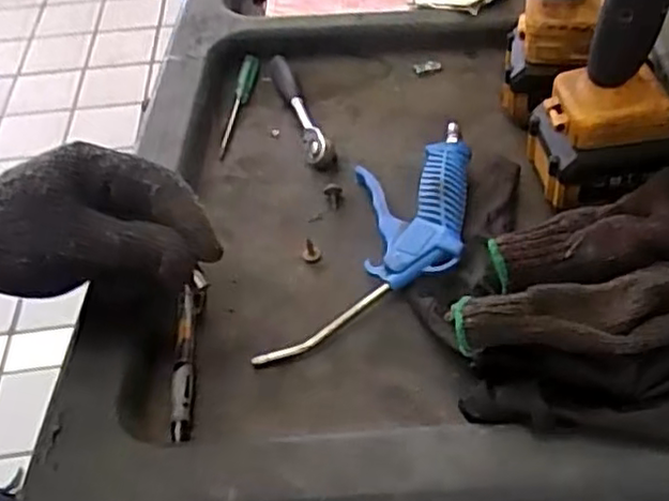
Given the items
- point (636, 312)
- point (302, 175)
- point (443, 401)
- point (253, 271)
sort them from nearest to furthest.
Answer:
point (636, 312)
point (443, 401)
point (253, 271)
point (302, 175)

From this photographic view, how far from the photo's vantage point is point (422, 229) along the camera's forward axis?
47.0cm

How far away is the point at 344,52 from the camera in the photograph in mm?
646

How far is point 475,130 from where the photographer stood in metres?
0.568

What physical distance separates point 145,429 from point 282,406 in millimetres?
75

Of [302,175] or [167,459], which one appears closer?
[167,459]

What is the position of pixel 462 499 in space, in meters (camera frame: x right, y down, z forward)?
(0.065, 0.126, 0.341)

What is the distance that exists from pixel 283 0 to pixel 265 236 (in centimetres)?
31.0

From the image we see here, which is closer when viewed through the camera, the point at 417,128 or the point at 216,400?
the point at 216,400

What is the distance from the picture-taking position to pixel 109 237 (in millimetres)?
406

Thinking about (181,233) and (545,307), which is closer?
(545,307)

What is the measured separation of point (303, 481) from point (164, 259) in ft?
0.469

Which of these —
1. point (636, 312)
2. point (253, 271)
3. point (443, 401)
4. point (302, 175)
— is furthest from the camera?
point (302, 175)

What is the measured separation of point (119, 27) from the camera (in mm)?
2614

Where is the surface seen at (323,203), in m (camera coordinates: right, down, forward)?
(-0.006, -0.034, 0.533)

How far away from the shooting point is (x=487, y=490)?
1.111ft

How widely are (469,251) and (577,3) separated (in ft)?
0.654

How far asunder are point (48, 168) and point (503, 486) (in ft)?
0.959

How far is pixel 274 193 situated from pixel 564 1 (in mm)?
253

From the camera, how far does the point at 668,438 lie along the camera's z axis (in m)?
0.331

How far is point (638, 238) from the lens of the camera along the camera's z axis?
402 mm

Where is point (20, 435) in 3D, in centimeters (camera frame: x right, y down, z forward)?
(-65.7, 40.0, 161.6)

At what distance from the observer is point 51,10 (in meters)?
2.665
